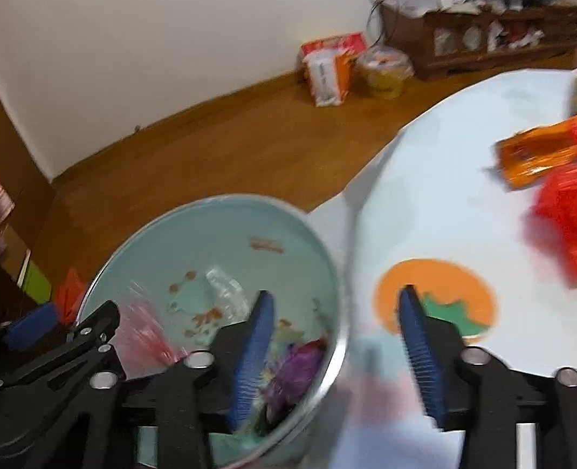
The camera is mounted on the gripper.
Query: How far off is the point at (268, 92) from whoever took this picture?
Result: about 187 centimeters
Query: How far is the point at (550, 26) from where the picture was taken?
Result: about 134 centimeters
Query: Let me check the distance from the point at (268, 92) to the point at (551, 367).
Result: about 199 centimeters
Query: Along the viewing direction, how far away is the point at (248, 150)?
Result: about 149 centimeters
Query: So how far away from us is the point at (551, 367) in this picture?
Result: about 11 centimeters
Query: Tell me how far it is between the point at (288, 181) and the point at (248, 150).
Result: about 33 centimeters
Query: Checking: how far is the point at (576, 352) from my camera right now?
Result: about 11 centimeters
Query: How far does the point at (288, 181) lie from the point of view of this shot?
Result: about 128 centimeters
